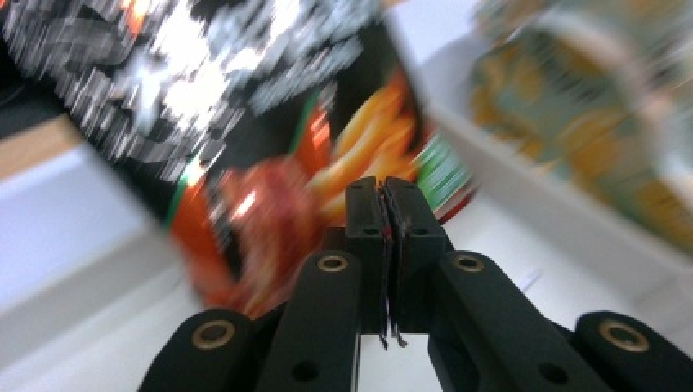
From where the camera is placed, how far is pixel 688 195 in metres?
0.14

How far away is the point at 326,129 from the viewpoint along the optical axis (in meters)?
0.13

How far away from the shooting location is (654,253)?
152 millimetres

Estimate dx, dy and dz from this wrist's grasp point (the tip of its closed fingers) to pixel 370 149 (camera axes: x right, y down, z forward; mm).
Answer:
(-1, -20, 23)

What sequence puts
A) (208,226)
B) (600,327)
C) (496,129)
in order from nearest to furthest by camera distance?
(600,327) < (208,226) < (496,129)

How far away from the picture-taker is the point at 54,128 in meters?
0.31

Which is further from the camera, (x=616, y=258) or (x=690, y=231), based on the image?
(x=616, y=258)

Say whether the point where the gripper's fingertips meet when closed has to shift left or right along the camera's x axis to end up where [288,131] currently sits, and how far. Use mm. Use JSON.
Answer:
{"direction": "left", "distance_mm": 30}

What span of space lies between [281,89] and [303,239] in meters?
0.05

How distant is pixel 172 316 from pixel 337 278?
0.496 feet

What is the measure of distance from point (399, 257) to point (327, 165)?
57 millimetres

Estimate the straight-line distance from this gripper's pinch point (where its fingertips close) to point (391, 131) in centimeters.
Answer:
4.0

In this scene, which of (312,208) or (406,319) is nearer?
(406,319)

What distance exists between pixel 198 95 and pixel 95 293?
0.402 feet

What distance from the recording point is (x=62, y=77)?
10.1 centimetres

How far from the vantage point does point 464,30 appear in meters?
0.36

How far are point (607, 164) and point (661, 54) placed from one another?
1.90 inches

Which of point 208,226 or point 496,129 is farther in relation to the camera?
point 496,129

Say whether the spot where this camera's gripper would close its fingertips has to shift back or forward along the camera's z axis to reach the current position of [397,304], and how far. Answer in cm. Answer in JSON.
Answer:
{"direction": "back", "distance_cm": 3.0}

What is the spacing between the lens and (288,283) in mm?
112

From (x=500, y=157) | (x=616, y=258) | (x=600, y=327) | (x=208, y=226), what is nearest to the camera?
(x=600, y=327)

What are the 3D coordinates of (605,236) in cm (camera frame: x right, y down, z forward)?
(12.1, 1.8, 16.5)

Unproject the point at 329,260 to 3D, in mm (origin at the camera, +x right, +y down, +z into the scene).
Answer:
(-4, 13, 74)

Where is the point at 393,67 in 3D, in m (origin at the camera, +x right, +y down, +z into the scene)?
(0.018, -0.051, 0.140)

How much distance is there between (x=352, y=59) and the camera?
5.11 inches

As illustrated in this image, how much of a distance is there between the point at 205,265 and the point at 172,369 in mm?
74

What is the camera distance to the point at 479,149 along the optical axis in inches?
7.85
